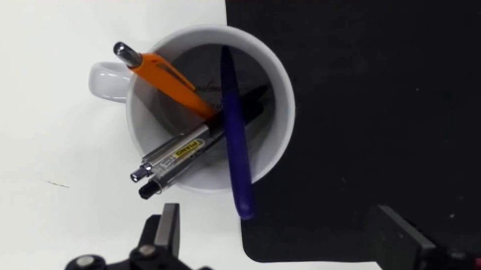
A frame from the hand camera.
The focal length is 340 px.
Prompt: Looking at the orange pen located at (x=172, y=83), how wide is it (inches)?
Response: About 0.6 in.

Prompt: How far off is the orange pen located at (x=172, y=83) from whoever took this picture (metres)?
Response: About 0.181 m.

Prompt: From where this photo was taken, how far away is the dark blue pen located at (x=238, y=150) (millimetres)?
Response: About 184 mm.

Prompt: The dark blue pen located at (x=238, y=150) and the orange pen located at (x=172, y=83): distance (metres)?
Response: About 0.050 m.

